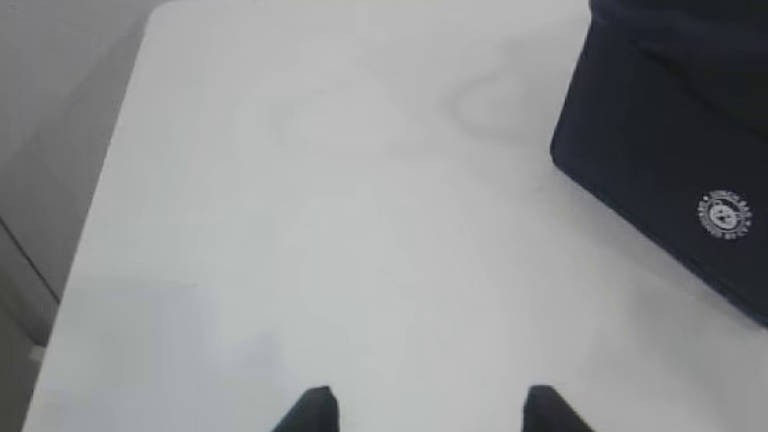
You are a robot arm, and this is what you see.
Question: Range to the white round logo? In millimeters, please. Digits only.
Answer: 386

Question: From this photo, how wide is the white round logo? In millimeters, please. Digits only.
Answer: 30

